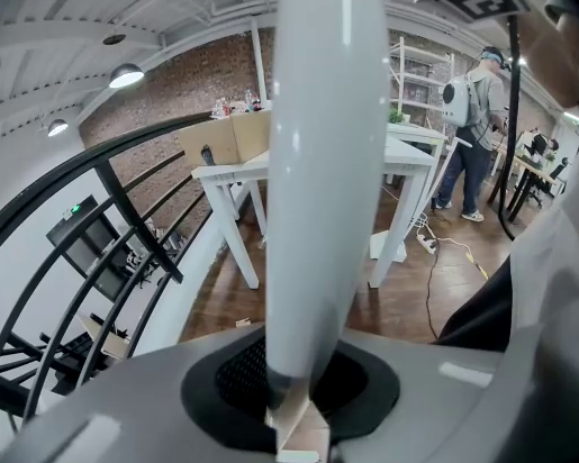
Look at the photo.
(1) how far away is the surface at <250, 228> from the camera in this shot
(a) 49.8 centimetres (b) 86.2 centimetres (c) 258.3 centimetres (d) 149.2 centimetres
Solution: d
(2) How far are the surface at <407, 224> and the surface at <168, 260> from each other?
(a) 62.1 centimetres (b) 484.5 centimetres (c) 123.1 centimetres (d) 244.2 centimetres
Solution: c
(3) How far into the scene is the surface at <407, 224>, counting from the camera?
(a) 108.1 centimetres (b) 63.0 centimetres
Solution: b
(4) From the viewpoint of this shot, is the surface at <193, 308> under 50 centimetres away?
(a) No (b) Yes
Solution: a
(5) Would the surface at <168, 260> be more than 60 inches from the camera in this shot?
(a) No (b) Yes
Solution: a
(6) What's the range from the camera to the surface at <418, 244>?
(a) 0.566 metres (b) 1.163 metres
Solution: b
